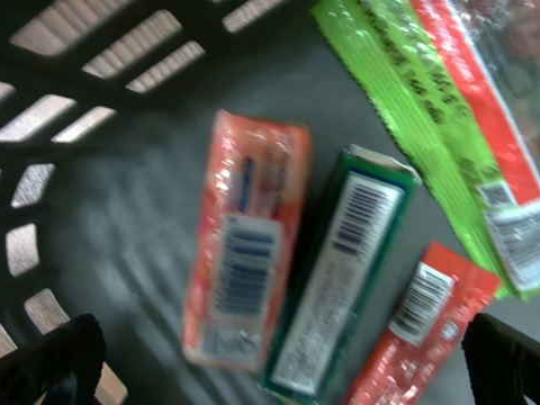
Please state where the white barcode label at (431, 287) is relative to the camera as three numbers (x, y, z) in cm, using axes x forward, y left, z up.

[15.3, -6.1, -3.5]

